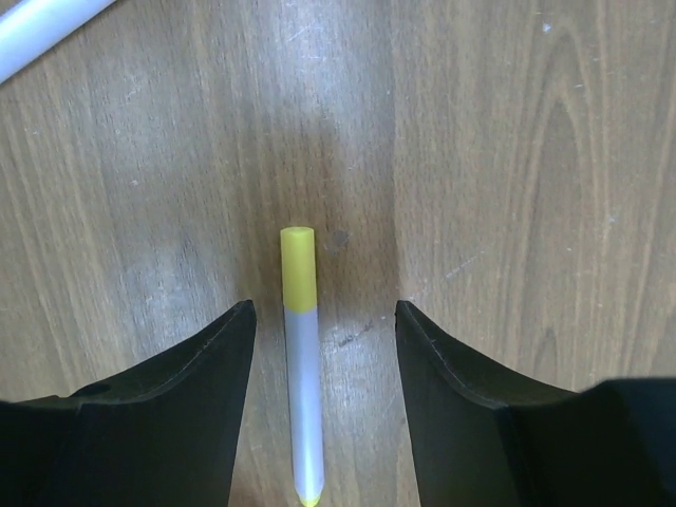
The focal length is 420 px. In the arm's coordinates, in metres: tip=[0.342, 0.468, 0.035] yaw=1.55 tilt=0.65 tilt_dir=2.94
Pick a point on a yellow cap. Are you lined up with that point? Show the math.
Yellow cap: pixel (299, 270)
Going straight down, the gripper lands at: (321, 300)
Offset right in the picture ≈ -0.007 m
Offset up in the picture ≈ 0.013 m
Picture right, in the arm's axes = (cos(yaw), sin(yaw)) = (cos(1.55), sin(1.55)) = (0.021, 1.000)
Picture up, in the arm's axes = (-sin(yaw), cos(yaw)) = (-1.000, 0.021)
Move = offset right * picture right + offset up * picture up = -0.007 * (0.021, 1.000) + 0.013 * (-1.000, 0.021) = (-0.013, -0.007) m
New position = tip + move = (0.342, 0.468) + (-0.013, -0.007) = (0.329, 0.461) m
Distance to move = sqrt((-0.013)^2 + (-0.007)^2) = 0.015 m
Lined up (within 0.02 m)? 0.015 < 0.02, so yes
